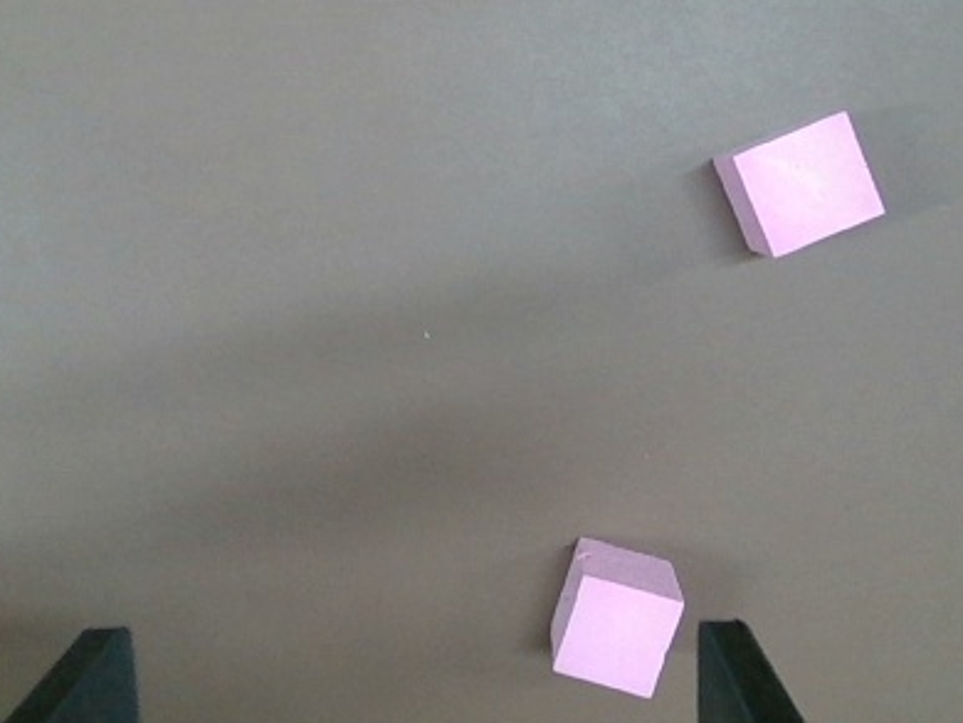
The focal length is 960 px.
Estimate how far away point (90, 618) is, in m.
0.623
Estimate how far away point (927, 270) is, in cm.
56.1
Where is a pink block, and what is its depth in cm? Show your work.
Pixel: (803, 186)
Opposite edges: (781, 138), (819, 237)
Span in the image = √((819 - 781)² + (237 - 138)²) = 106 px
Real span ≈ 5.6 cm
Depth = focal length · real span / span in the image = 960 · 5.6 / 106 = 50.7 cm
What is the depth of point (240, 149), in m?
0.578
